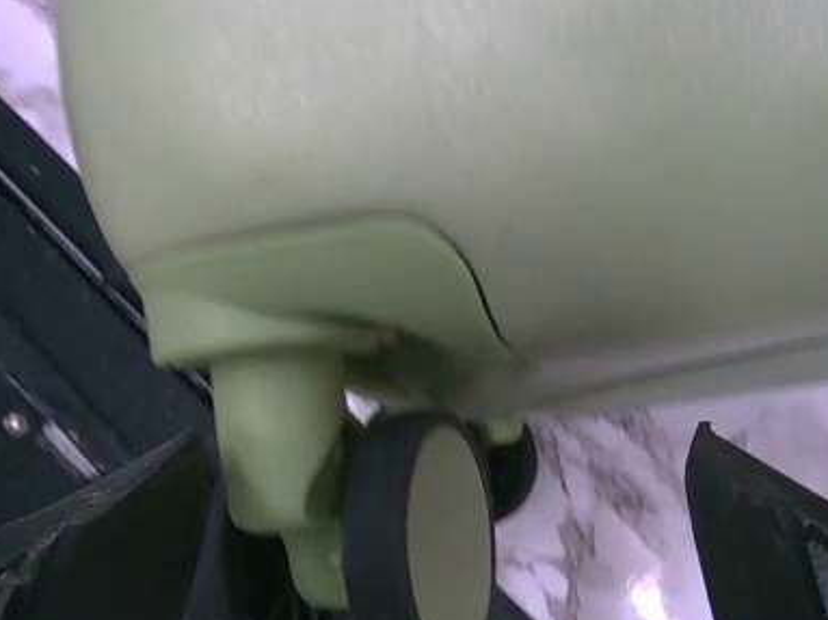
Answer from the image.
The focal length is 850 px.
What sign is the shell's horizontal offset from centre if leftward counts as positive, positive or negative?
negative

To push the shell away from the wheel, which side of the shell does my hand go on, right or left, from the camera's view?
left

